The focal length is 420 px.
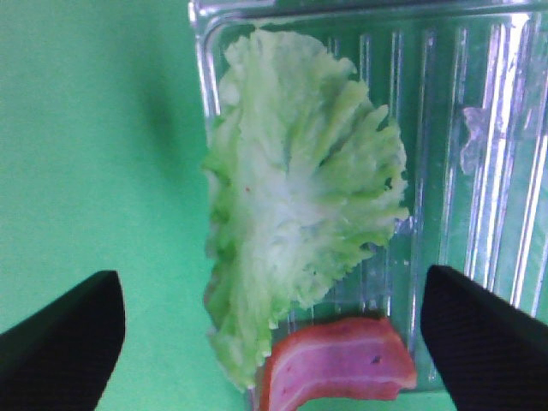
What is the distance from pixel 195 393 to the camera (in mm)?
215

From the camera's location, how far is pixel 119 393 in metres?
0.216

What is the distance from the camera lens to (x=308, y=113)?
155mm

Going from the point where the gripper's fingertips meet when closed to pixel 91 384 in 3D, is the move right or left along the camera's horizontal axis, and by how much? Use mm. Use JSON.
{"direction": "left", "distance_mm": 43}

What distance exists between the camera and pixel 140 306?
19.6cm

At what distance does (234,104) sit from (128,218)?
0.265ft

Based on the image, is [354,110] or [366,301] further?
[366,301]

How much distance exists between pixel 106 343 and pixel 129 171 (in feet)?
0.259

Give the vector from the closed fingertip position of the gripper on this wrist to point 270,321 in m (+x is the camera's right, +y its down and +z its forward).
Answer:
(-0.001, 0.022, 0.047)

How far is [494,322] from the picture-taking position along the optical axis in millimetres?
88

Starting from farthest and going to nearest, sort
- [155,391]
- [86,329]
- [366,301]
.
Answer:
[155,391] > [366,301] > [86,329]

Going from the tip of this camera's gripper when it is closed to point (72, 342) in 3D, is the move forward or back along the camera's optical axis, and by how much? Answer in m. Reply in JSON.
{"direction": "back", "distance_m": 0.029}

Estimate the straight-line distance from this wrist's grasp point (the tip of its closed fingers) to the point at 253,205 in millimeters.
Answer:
36

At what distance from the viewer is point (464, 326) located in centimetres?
9.9

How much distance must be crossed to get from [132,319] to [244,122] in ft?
0.394

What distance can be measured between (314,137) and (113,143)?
7.9 cm

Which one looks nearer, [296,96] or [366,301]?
[296,96]

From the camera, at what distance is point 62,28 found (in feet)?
0.494

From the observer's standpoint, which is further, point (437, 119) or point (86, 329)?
point (437, 119)

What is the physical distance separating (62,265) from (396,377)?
0.529 ft

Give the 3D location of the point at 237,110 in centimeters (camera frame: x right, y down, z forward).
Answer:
(-1.0, -2.3, 12.7)

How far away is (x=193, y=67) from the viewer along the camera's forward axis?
0.508ft

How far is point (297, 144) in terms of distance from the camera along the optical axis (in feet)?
0.514

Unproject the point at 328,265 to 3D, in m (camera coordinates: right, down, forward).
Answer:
(0.024, 0.034, 0.182)

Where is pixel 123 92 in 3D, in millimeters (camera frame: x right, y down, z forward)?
(-56, -35, 159)

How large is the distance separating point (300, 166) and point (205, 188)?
1.62 inches

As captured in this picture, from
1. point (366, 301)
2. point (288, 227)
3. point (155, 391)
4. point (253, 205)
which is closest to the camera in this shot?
point (253, 205)
